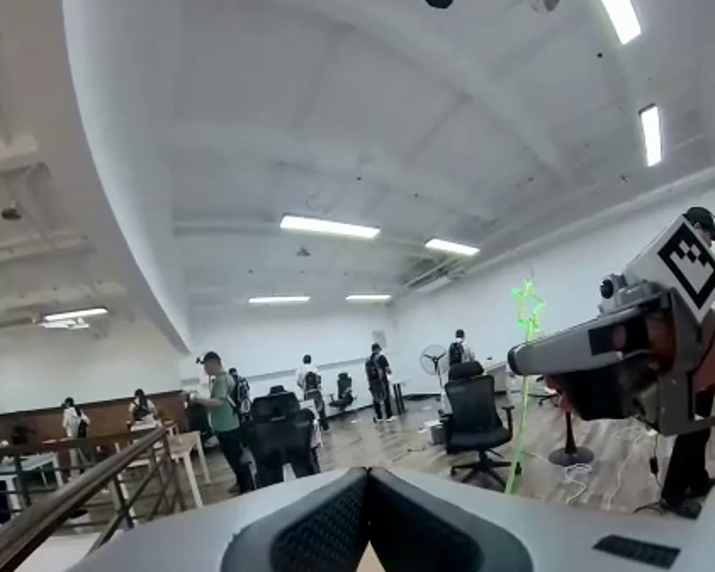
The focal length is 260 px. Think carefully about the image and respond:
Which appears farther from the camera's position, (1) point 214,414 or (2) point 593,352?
(1) point 214,414

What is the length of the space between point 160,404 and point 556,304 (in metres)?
7.55

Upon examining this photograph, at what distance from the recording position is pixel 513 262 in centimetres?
453.2

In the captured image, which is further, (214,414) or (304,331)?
(304,331)

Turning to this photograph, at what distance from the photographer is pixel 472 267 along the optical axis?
4894mm

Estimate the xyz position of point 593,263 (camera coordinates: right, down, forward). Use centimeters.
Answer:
(387.9, -56.6, 338.5)

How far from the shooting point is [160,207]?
223.6cm

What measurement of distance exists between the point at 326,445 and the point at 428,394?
2943mm

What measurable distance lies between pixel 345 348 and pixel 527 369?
5995 mm

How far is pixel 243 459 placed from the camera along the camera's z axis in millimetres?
1577

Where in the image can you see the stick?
[525, 399]

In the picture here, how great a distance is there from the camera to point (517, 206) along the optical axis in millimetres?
4332

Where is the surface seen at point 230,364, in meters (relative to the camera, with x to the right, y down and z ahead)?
(-2.643, 1.516, 4.808)

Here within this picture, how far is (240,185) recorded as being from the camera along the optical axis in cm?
292.5

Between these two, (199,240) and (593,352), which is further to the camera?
(199,240)

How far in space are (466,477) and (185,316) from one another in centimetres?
478.1

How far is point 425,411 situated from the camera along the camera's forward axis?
4.45m

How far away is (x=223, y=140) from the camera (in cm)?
232.5
